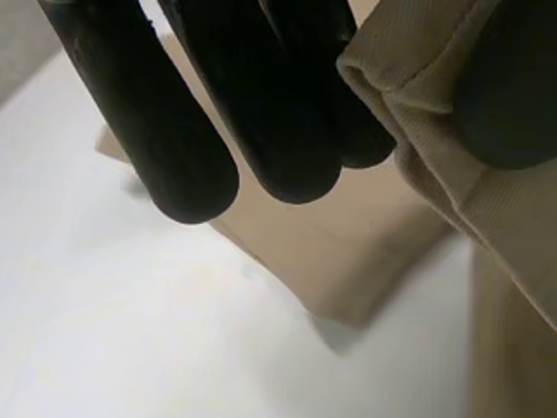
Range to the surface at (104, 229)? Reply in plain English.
In camera coordinates, the surface at (104, 229) has a depth of 501 mm.
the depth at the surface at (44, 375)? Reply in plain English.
The distance from the camera to the surface at (44, 375) is 425 mm.
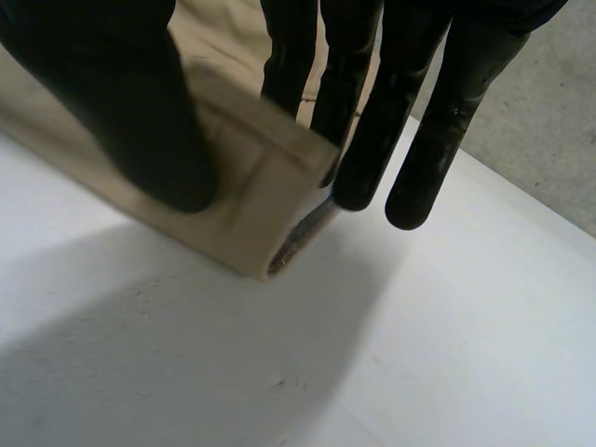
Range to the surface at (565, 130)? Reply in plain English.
In camera coordinates, the surface at (565, 130) has a depth of 499 mm.
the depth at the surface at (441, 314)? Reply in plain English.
The distance from the camera to the surface at (441, 314) is 174 mm.
